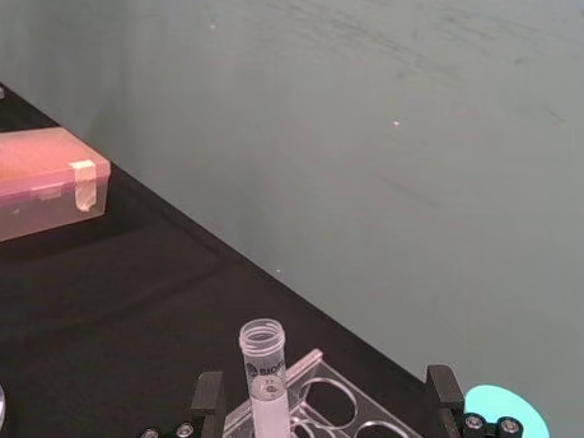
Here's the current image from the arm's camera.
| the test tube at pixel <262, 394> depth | 0.206 metres |
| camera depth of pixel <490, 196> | 0.655 metres |
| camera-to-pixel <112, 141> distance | 1.138 metres |
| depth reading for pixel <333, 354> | 0.378 metres |
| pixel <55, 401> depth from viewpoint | 0.292 metres |
